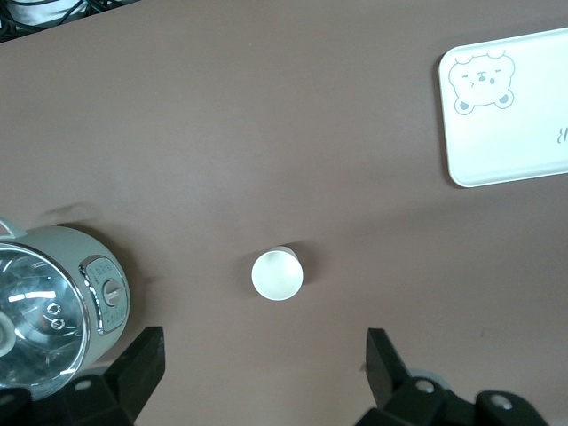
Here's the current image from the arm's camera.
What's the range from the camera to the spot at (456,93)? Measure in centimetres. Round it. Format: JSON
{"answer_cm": 55}
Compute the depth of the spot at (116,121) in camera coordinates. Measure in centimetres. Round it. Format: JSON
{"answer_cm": 58}
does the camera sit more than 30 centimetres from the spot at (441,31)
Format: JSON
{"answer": true}
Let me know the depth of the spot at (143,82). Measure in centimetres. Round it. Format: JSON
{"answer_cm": 57}
